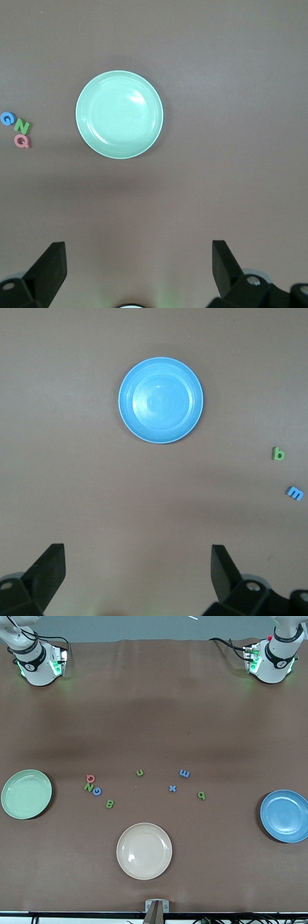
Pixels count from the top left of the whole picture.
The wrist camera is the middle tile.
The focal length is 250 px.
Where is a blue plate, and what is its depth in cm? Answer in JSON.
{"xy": [161, 399], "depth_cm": 60.2}
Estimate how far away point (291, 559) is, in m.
0.66
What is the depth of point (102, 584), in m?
0.68
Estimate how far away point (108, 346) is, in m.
0.59
